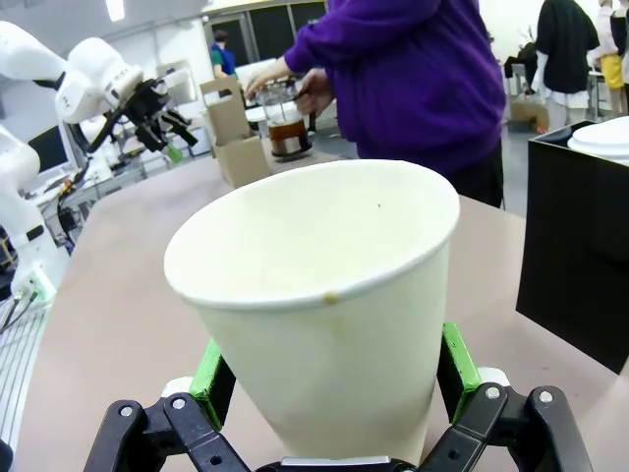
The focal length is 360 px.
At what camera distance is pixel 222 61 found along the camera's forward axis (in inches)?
153.36

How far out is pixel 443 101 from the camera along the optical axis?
0.564 metres

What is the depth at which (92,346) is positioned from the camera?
332mm

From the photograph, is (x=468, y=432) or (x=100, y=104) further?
(x=100, y=104)

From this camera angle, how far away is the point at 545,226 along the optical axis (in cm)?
21.0

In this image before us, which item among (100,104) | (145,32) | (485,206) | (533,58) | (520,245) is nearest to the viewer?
(520,245)

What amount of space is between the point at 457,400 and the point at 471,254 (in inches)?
10.94

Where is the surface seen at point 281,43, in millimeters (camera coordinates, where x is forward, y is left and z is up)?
(5785, 593, 3621)

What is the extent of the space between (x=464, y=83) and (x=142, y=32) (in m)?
6.288

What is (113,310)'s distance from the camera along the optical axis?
39.1 cm

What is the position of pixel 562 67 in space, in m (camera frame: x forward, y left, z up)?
(1.752, -1.643, 1.169)

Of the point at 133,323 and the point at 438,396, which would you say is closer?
the point at 438,396

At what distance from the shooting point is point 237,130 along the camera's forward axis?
742 millimetres

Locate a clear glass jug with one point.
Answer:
(284, 124)

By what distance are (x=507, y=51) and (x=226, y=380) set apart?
6.151 meters

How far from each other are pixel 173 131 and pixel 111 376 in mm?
560

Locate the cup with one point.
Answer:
(325, 286)

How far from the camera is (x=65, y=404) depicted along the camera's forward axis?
0.257 metres

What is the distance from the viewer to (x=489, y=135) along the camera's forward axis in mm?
592
